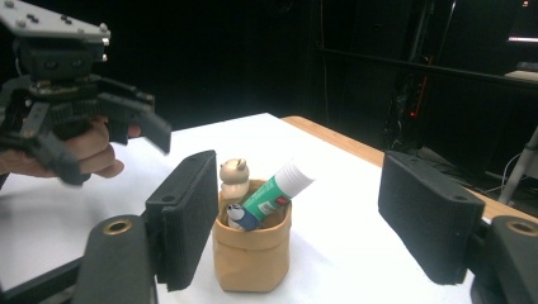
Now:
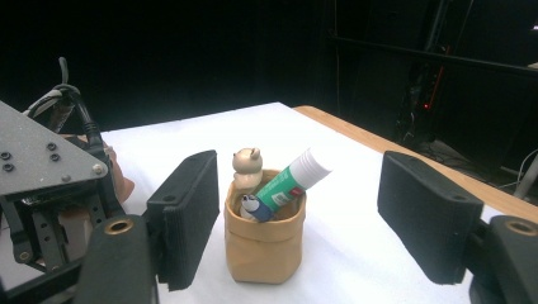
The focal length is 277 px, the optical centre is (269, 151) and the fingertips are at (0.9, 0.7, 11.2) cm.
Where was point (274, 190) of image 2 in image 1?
[261, 199]
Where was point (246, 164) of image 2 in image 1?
[233, 174]
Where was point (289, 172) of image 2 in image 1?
[275, 182]
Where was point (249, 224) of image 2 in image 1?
[235, 233]
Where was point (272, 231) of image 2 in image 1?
[258, 239]
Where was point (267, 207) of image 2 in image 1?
[252, 215]
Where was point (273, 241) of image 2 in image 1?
[260, 249]
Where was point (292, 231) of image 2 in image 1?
[278, 239]
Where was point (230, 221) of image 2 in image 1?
[217, 230]
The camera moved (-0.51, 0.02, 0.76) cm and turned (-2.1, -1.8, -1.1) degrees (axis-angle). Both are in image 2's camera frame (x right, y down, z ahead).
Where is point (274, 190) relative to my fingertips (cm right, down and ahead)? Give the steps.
Match in image 1: (261, 199)
Lens distortion: small
Without the rotation = (261, 199) rotated by (2.1, 1.8, 1.1) degrees = (269, 189)
Shift in x = 269 - 274 = -5 px, too small to triangulate
Depth by eye: about 23.0 cm
Right of the camera = (x - centre x) * depth / focal length = (274 - 269) * 23.0 / 277 = 0.4 cm
Down from the camera = (y - centre y) * depth / focal length = (190 - 151) * 23.0 / 277 = 3.2 cm
From the fingertips = (right, down, depth) - fingertips = (0.4, 3.2, 23.0) - (0.9, 0.7, 11.2) = (-0.5, 2.5, 11.8) cm
Is that point where the fingertips would close? no
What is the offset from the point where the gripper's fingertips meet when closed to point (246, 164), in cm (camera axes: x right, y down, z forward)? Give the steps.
Match in image 1: (233, 174)
Lens distortion: small
Without the rotation = (233, 174) rotated by (2.1, 1.8, 1.1) degrees = (242, 163)
Shift in x = 242 - 246 = -4 px, too small to triangulate
Depth by eye: about 23.7 cm
Right of the camera = (x - centre x) * depth / focal length = (246 - 269) * 23.7 / 277 = -2.0 cm
Down from the camera = (y - centre y) * depth / focal length = (164 - 151) * 23.7 / 277 = 1.1 cm
From the fingertips = (right, down, depth) - fingertips = (-2.0, 1.1, 23.7) - (0.9, 0.7, 11.2) = (-2.9, 0.4, 12.5) cm
Is that point where the fingertips would close? no
